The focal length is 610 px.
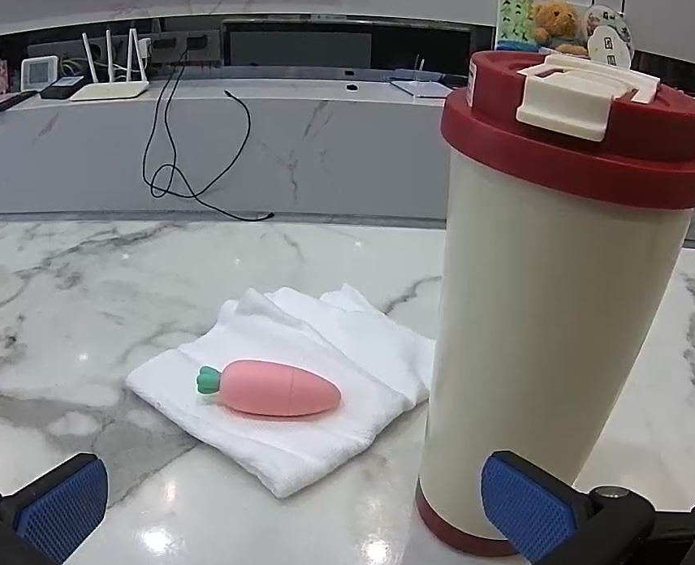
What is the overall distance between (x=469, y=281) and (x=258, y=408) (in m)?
0.14

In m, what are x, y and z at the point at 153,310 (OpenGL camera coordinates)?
(-0.127, -0.018, -0.382)

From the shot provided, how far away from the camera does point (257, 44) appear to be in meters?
1.57

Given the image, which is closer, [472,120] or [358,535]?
[472,120]

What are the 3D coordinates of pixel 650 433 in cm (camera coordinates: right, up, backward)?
(17.1, -8.1, -30.1)

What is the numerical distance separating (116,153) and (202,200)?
251 millimetres

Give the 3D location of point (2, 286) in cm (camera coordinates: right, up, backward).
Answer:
(-25.4, -0.1, -39.8)

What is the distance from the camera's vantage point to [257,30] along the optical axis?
61.17 inches

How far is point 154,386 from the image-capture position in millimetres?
298

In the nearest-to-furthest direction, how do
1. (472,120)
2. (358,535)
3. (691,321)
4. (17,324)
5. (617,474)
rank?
(472,120)
(358,535)
(617,474)
(17,324)
(691,321)

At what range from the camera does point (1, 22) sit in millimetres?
1459

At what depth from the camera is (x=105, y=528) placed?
23.1 cm

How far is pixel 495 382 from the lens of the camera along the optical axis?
188 millimetres

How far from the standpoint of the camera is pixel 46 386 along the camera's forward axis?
0.31 meters

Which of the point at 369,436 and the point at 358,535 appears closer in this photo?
the point at 358,535

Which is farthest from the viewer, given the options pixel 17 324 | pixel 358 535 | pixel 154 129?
pixel 154 129

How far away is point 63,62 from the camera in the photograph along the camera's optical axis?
60.27 inches

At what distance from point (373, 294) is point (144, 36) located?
1.41m

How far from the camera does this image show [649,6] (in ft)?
4.90

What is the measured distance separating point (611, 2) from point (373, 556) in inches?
68.31

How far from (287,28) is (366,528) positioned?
1547 mm

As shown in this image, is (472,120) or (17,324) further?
(17,324)

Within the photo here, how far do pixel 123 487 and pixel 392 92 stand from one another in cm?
139.3
